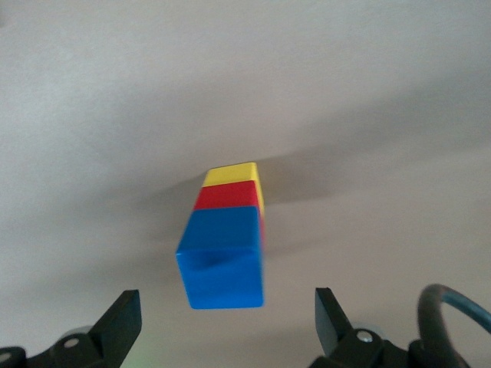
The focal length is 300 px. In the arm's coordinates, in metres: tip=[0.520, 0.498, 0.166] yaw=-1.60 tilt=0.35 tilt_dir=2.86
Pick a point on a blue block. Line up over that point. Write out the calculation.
Blue block: pixel (219, 249)
Where the gripper would land: (231, 273)
Gap right in the image ≈ -0.007 m
Gap up in the image ≈ 0.016 m
Image right, in the arm's axes = (cos(yaw), sin(yaw)) = (cos(-1.60), sin(-1.60)) = (-0.029, -1.000)
Image up, in the arm's axes = (-sin(yaw), cos(yaw)) = (1.000, -0.029)
Move = gap right × image right + gap up × image up = -0.007 × (-0.029, -1.000) + 0.016 × (1.000, -0.029) = (0.016, 0.007) m
Target = tip + move = (0.520, 0.498) + (0.016, 0.007) = (0.536, 0.505) m
Length of the move = √(0.016² + 0.007²) = 0.017 m
Lined up already (within 0.02 m)? 0.017 < 0.02, so yes
